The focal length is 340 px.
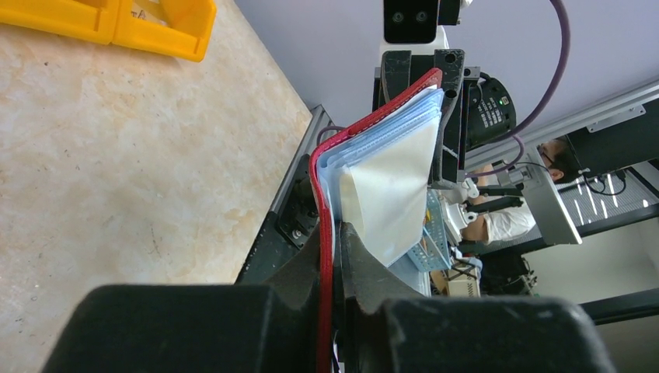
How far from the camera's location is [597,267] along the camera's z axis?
406.3 cm

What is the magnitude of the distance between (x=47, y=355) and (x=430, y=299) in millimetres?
280

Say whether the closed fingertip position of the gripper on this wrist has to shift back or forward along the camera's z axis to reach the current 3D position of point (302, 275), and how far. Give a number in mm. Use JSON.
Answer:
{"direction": "back", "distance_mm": 60}

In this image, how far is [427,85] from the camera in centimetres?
13.4

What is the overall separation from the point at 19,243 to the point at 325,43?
60.4 cm

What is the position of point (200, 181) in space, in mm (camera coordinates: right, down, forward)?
(-153, -6, 382)

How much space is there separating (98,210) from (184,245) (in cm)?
8.3

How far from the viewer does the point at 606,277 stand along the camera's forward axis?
13.165ft

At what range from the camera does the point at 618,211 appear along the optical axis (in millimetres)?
3949

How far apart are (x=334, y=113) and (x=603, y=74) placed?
55.6 centimetres

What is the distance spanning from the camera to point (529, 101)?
721 mm

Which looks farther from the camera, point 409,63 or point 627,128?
point 627,128

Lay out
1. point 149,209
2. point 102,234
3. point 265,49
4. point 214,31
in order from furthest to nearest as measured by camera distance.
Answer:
point 265,49 → point 214,31 → point 149,209 → point 102,234

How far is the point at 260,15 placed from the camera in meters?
0.668

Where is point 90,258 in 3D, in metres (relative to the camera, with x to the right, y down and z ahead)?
(-0.187, 0.055, 0.254)

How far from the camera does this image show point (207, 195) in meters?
0.381

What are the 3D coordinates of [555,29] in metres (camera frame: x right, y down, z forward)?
(0.413, -0.294, 0.623)

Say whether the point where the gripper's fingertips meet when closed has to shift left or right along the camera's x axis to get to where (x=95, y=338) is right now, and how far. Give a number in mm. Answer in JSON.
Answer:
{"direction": "left", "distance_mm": 23}

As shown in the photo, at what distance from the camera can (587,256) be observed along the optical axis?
4.122m

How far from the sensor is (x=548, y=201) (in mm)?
938

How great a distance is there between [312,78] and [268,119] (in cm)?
22.6

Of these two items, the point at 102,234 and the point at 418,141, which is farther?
the point at 102,234

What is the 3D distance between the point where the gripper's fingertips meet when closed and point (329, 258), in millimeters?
47

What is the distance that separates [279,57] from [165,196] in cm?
48.3

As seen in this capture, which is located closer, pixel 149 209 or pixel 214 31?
pixel 149 209

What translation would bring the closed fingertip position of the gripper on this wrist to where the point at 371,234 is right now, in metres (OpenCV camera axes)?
(0.017, 0.002, 0.004)

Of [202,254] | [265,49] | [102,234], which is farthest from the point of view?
[265,49]
